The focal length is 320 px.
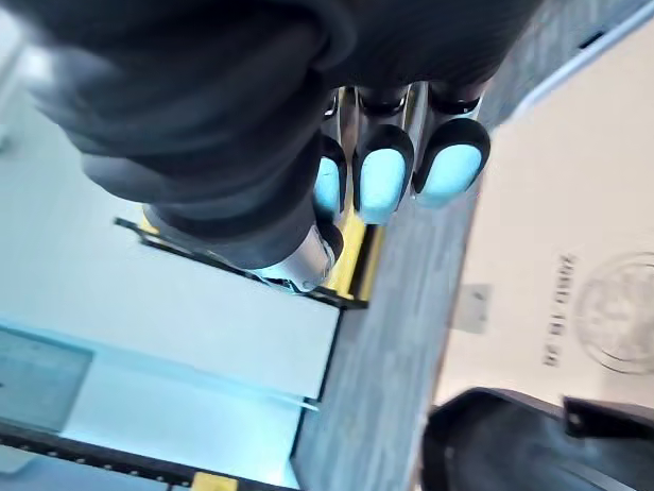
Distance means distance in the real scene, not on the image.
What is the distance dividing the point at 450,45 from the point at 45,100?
69 mm

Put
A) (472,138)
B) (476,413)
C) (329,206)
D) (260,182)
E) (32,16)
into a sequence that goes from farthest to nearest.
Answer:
1. (476,413)
2. (329,206)
3. (472,138)
4. (260,182)
5. (32,16)

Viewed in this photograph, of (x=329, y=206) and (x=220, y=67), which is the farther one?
(x=329, y=206)

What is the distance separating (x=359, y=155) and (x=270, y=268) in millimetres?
47

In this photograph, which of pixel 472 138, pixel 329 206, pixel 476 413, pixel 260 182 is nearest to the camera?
pixel 260 182

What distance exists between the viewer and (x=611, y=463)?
156 mm

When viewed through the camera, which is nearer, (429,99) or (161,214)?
(161,214)

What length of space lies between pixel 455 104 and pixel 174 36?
74mm

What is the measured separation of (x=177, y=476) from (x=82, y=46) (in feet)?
3.354

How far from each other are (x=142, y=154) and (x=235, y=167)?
14 mm

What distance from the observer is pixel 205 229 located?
72mm

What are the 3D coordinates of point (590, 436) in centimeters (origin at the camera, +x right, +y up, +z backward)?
(12.7, -9.2, -15.3)

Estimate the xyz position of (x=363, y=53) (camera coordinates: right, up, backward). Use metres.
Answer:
(0.007, 0.036, -0.062)

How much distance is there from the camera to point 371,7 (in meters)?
0.054

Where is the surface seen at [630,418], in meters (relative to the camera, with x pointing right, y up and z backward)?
(0.133, -0.076, -0.138)

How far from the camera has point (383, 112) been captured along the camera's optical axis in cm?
9.1

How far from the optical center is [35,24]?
0.038 metres

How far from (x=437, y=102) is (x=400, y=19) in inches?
1.55

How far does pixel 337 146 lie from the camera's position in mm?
106

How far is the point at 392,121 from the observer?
93mm

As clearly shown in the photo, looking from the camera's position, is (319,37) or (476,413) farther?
(476,413)

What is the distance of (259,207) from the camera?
70mm

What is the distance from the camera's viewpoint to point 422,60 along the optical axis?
67mm
